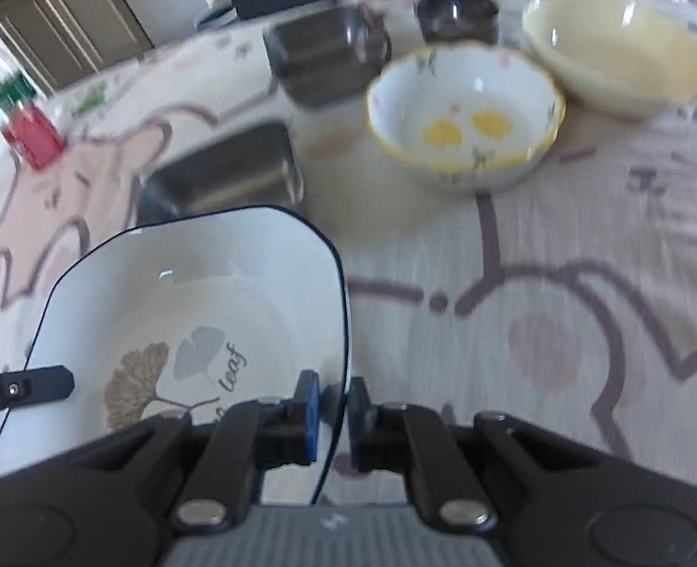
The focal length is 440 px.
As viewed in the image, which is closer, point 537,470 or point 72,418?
point 537,470

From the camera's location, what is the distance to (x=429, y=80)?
346 mm

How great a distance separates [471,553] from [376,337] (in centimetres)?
22.3

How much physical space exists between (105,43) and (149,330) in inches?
105.38

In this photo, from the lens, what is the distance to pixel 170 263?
20.4cm

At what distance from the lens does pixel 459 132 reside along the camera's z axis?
0.33 metres

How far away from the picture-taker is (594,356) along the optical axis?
0.23 m

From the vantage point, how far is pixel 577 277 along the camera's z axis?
0.842ft

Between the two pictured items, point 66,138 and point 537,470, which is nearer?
point 537,470

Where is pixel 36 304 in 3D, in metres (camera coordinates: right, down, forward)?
(-0.317, 0.022, 0.371)

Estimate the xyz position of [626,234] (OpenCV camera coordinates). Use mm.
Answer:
(191, -33, 260)

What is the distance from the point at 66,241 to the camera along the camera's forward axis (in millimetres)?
401

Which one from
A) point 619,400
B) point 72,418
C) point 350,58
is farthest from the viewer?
point 350,58

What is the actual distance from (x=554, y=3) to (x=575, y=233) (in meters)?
0.24

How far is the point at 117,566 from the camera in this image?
1.61 inches

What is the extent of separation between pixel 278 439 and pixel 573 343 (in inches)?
8.30

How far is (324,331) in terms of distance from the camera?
159 mm
